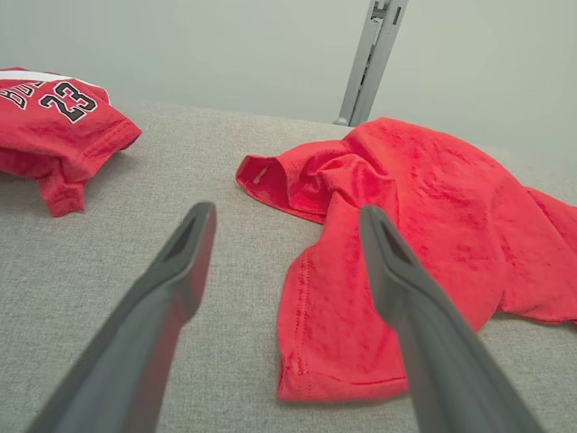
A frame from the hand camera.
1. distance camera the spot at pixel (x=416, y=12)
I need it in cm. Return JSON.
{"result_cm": 73.2}
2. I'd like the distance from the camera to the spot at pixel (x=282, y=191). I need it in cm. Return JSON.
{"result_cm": 31.1}
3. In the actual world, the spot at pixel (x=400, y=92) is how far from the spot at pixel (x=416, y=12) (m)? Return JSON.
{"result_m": 0.171}
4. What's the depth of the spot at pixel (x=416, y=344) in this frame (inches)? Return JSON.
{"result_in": 2.8}
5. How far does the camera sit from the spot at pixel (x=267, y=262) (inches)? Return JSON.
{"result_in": 10.5}
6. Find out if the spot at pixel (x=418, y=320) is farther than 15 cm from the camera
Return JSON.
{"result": false}
